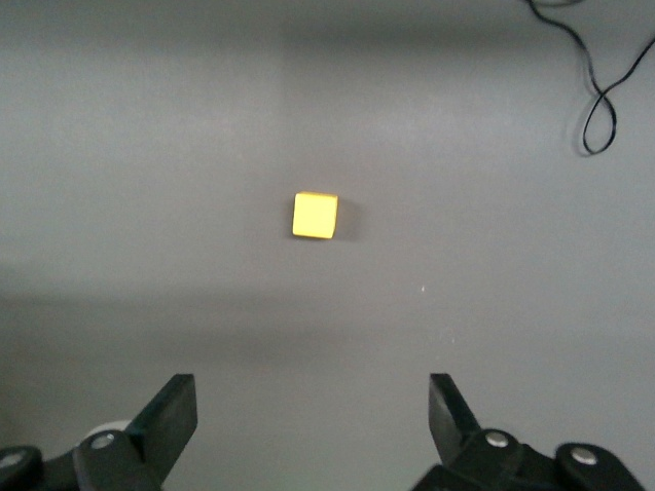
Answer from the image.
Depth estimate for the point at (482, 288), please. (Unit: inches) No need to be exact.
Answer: 22
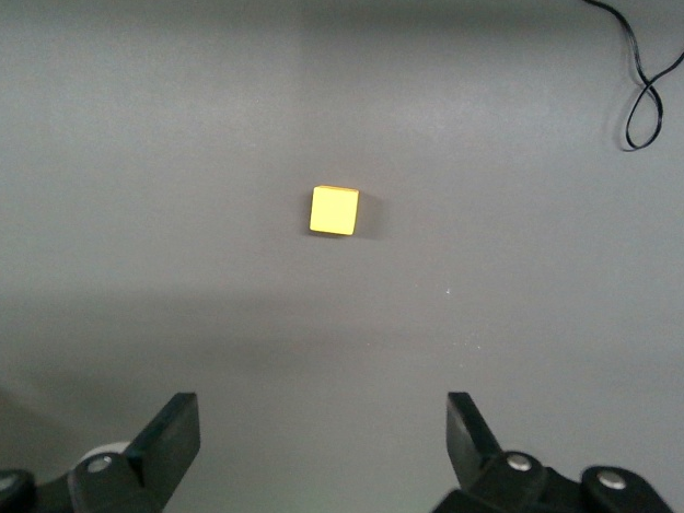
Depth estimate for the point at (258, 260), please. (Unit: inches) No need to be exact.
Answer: 22
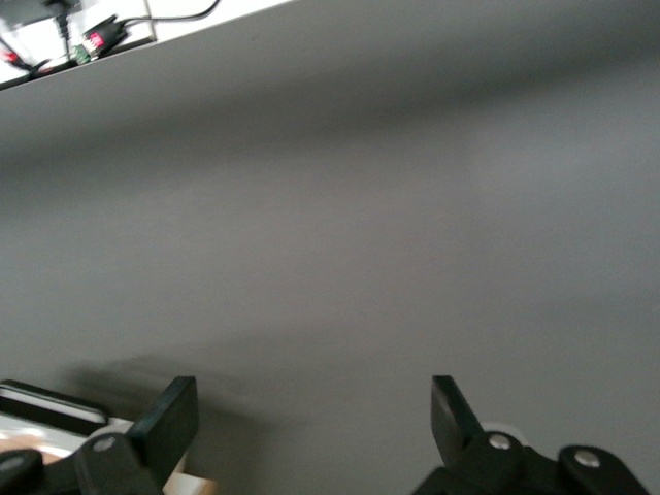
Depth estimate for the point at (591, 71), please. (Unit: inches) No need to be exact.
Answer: 20
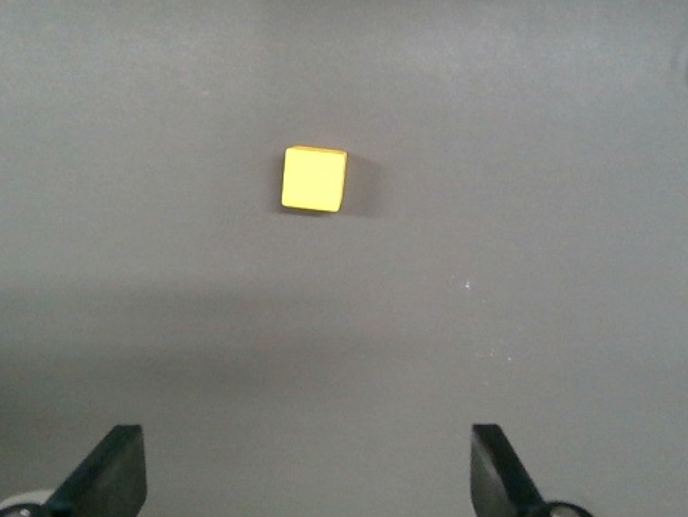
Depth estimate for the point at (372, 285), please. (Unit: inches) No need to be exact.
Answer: 22
